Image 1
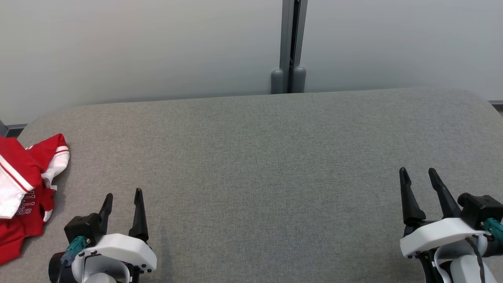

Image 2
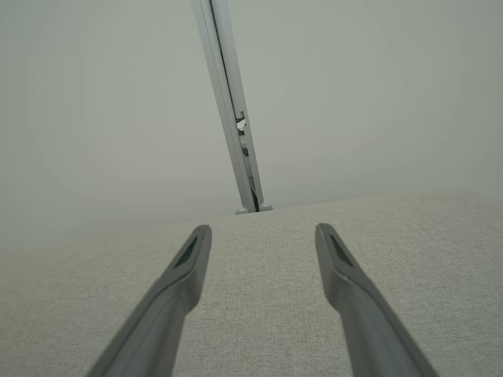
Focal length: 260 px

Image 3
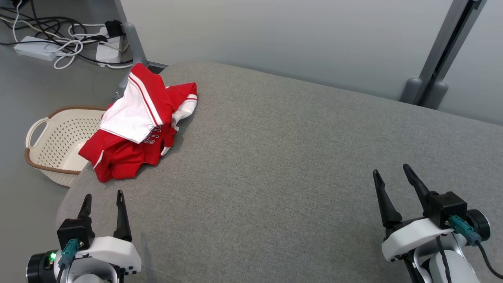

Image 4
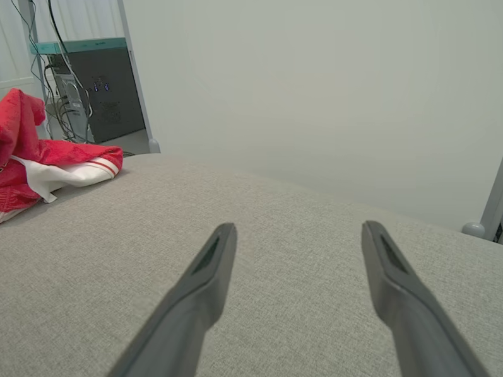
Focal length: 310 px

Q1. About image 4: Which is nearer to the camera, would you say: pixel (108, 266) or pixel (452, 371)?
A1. pixel (452, 371)

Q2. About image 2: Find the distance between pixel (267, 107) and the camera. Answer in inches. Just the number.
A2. 24.1

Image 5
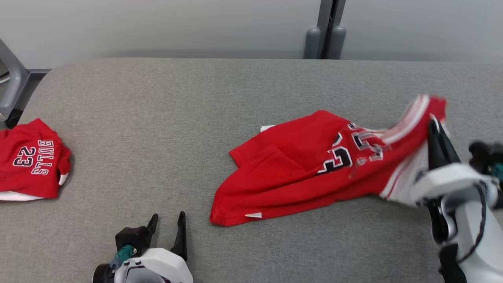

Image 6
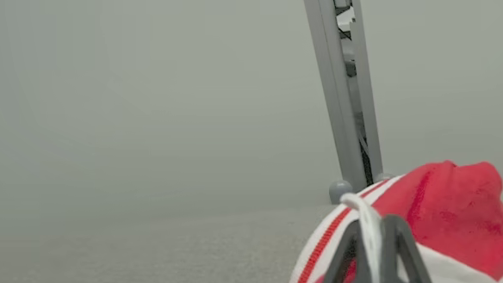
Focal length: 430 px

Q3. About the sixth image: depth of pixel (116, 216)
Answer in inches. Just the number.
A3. 29.2

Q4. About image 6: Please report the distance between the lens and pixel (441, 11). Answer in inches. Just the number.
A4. 18.7

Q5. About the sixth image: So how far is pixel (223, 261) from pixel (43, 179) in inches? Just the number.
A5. 20.1

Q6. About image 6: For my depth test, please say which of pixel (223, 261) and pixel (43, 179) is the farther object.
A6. pixel (43, 179)

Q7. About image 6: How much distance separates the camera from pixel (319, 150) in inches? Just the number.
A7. 23.7

